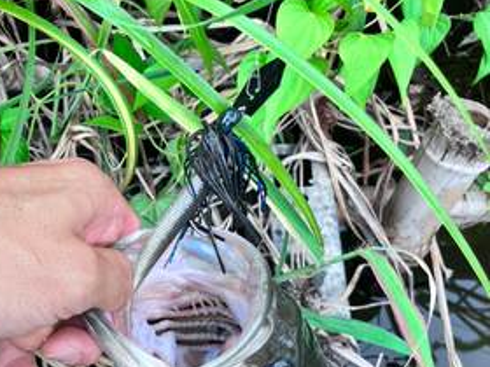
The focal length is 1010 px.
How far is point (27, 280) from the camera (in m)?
0.52
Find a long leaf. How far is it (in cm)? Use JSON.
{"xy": [172, 58], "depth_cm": 53.9}
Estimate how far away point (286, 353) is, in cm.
54.9
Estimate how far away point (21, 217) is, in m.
0.52
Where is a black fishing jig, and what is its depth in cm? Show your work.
Location: (228, 163)
Opposite edges: (170, 261), (266, 63)
Span in pixels = sqrt((266 - 170)**2 + (261 - 63)**2) = 220 px
Real span ~ 10.4 cm
Distance from the camera = focal length * real span / span in pixels = 1010 * 10.4 / 220 = 47.7 cm
